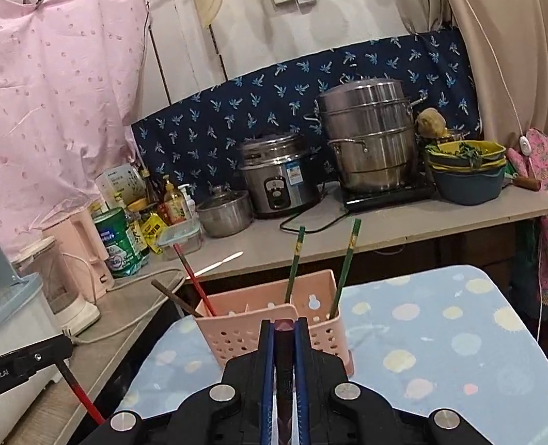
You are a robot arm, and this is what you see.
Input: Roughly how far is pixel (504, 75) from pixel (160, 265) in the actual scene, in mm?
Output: approx. 1386 mm
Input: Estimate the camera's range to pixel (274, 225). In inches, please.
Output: approx. 40.3 in
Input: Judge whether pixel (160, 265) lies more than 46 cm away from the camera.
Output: yep
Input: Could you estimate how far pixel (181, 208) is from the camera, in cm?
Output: approx. 121.3 cm
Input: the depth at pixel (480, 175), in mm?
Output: approx. 696 mm
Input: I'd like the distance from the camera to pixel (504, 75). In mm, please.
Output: approx. 861 mm
